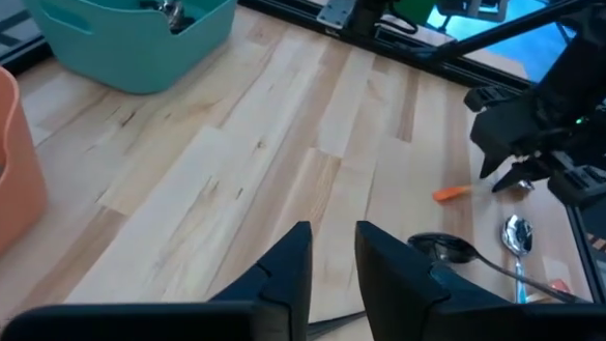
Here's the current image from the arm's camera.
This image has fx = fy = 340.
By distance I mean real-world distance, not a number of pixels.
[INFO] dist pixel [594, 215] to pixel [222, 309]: 2.26 m.
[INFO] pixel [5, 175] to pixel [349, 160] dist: 0.33 m.
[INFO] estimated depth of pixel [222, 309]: 0.04 m.
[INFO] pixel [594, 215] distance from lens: 1.70 m.
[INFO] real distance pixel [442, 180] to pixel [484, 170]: 0.06 m.
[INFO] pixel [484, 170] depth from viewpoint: 0.44 m.
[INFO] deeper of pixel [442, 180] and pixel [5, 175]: Pixel [442, 180].
